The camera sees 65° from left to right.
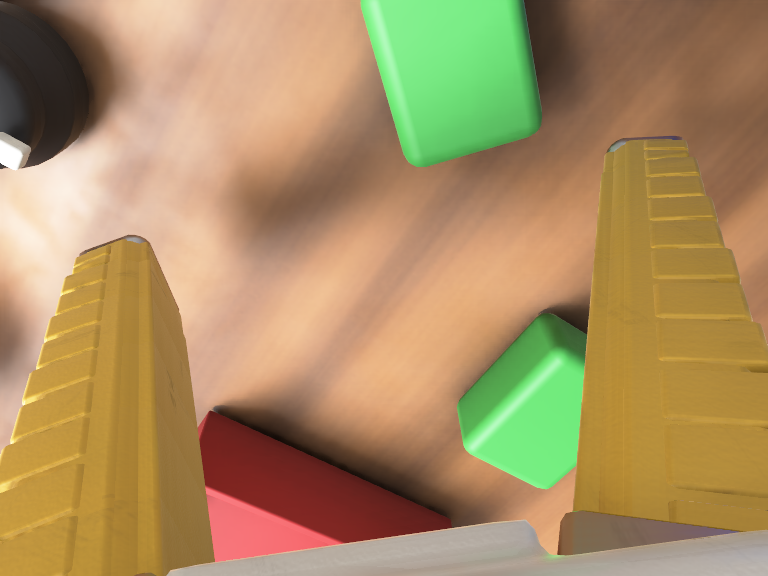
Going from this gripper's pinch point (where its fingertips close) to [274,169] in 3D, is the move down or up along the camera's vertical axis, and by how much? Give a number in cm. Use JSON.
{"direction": "up", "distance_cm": 2.2}

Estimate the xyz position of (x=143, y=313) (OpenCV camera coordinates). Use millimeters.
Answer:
(-50, 5, 126)

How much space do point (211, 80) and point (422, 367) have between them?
0.406 ft

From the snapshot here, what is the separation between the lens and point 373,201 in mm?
195

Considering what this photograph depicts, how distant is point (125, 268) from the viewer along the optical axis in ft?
0.475

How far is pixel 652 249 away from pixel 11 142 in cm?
14.7

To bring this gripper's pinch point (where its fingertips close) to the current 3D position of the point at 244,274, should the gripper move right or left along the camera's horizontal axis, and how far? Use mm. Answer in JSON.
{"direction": "left", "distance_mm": 47}

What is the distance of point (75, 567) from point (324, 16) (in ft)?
0.481

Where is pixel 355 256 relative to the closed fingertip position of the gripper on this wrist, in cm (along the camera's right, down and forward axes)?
(-0.8, 0.4, 3.7)

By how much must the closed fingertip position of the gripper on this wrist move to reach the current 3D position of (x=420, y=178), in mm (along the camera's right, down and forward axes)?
(13, -20, 24)

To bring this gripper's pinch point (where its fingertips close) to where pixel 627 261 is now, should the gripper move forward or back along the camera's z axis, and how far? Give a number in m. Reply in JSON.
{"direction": "back", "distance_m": 0.065}

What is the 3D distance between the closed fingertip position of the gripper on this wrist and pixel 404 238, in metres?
0.035

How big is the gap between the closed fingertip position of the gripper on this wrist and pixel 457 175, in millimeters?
40

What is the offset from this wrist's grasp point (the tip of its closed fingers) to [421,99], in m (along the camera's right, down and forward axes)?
(0.011, -0.032, -0.016)

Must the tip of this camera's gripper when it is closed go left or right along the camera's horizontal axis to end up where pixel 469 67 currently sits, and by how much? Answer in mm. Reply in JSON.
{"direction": "right", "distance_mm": 23}

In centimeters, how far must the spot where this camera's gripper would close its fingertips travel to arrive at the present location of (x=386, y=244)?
3.5

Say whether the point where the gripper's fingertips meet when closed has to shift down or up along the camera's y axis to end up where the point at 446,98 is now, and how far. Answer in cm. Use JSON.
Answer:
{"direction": "up", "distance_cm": 3.3}

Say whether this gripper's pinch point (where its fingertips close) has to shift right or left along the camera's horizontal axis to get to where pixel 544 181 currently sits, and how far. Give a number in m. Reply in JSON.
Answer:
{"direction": "right", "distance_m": 0.053}

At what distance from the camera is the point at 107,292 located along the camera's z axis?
13.4 centimetres

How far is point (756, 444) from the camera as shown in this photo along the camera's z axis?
6.5cm
